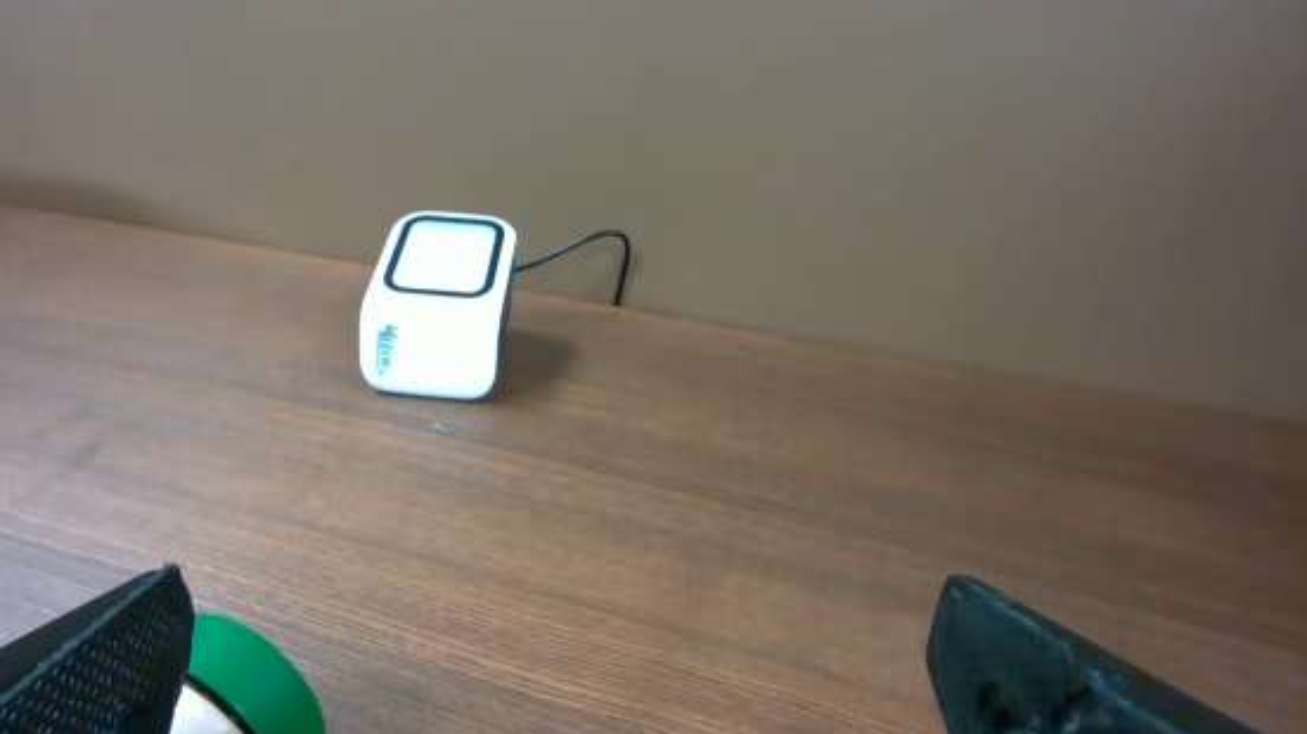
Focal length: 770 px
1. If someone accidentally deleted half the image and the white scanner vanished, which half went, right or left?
left
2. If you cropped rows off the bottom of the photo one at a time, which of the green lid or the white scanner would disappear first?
the green lid
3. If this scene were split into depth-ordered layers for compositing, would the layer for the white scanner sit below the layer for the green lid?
yes
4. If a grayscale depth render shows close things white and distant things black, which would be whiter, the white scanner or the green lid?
the green lid
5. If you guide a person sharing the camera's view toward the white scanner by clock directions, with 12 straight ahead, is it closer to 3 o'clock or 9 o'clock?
9 o'clock
